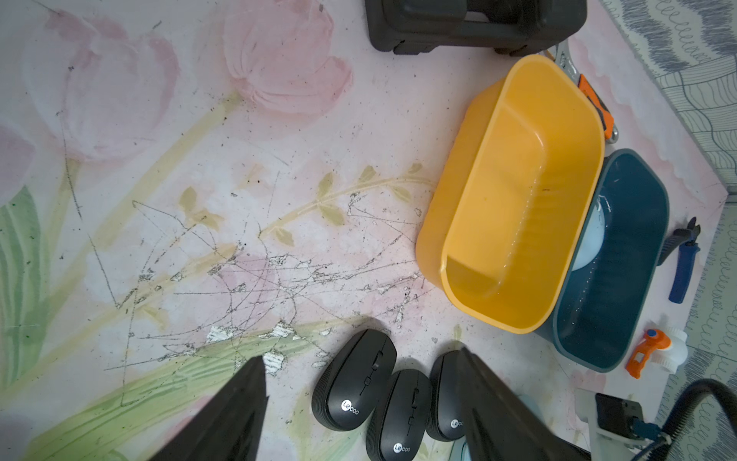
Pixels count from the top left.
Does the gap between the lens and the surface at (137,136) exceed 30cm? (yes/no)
no
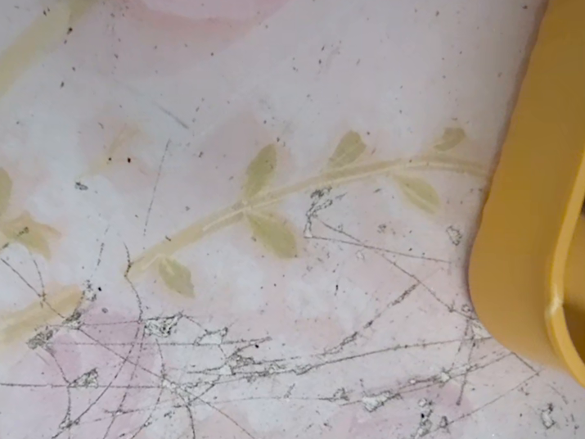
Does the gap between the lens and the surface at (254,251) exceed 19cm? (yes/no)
yes
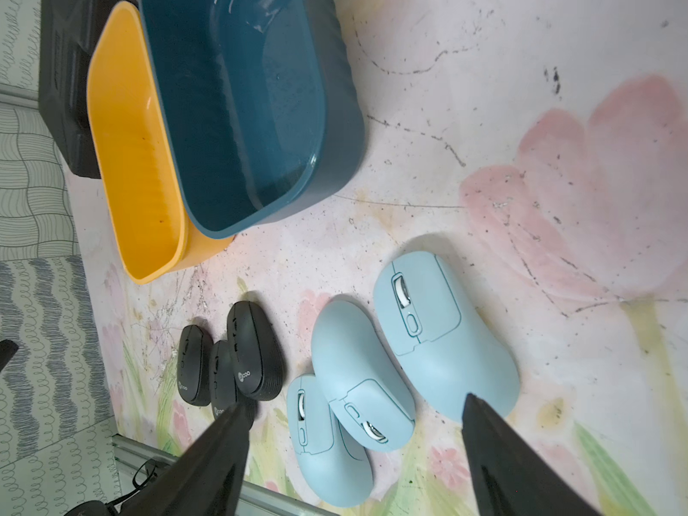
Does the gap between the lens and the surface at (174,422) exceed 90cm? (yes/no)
no
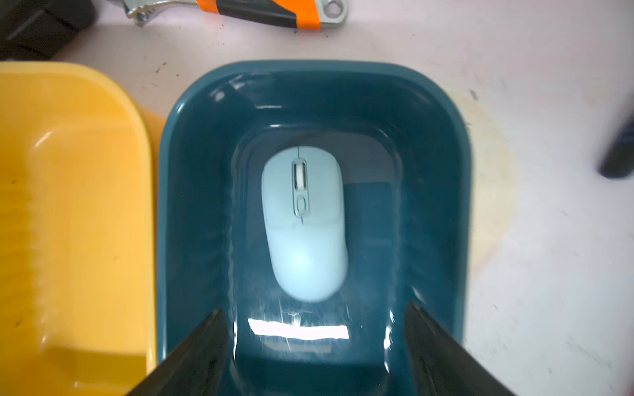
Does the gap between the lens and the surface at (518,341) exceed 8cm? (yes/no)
yes
